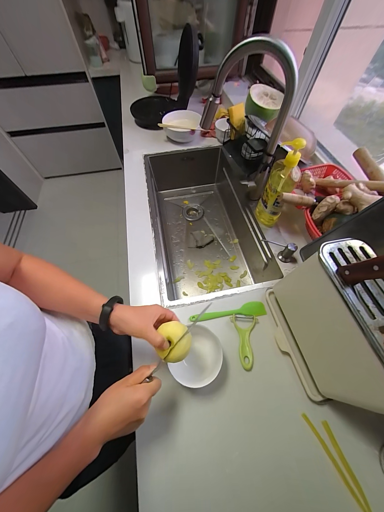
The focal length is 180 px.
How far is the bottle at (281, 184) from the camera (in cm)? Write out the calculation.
Edge pixels: (301, 138), (262, 224)
Physical size ≈ 29.8 cm
Size in the image = √((301 - 262)² + (224 - 138)²) = 94 px
Distance from the camera = focal length · physical size / size in the image = 180 · 29.8 / 94 = 57.1 cm
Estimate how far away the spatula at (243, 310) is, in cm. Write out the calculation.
Edge pixels: (190, 316), (266, 310)
Physical size ≈ 21.1 cm
Size in the image = √((266 - 190)² + (316 - 310)²) = 76 px
Distance from the camera = focal length · physical size / size in the image = 180 · 21.1 / 76 = 50.0 cm
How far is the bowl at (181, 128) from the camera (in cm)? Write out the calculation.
Edge pixels: (163, 128), (201, 128)
Physical size ≈ 19.3 cm
Size in the image = 201 - 163 = 38 px
Distance from the camera = focal length · physical size / size in the image = 180 · 19.3 / 38 = 91.4 cm
